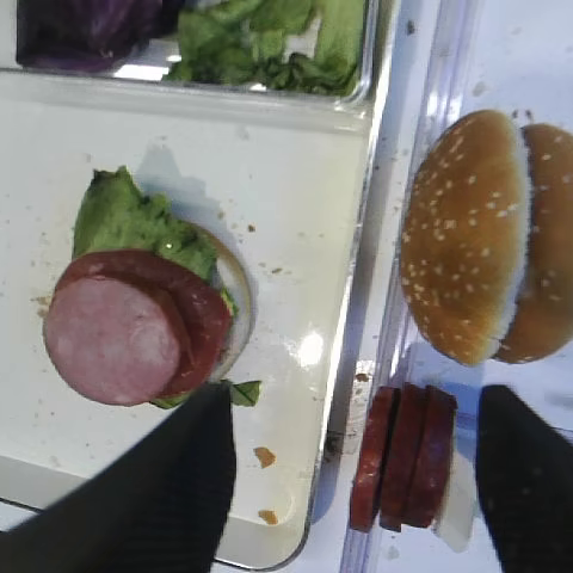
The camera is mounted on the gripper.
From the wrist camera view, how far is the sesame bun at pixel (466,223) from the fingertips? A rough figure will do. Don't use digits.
Four inches
